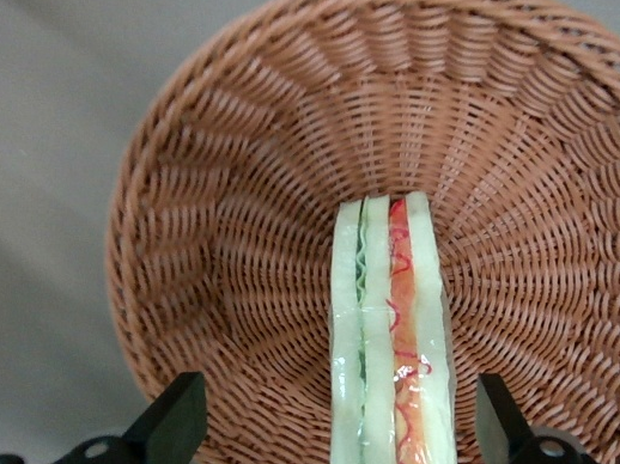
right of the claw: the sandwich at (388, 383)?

yes

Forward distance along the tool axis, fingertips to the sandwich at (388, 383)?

0.025 meters

